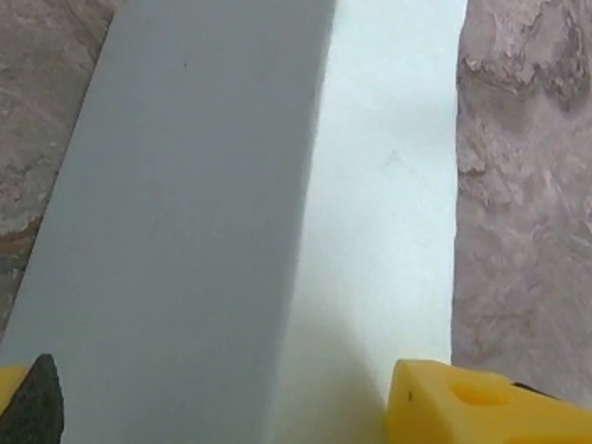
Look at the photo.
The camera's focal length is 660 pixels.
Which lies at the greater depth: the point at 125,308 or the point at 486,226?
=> The farther one is the point at 486,226.
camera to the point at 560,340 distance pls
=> Maybe 15.2 inches.
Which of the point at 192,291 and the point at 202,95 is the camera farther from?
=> My answer is the point at 202,95.
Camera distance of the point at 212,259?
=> About 4.2 inches.
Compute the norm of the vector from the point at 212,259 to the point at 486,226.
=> approx 10.5 inches
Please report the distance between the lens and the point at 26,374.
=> The point at 26,374 sits about 3.3 inches away.
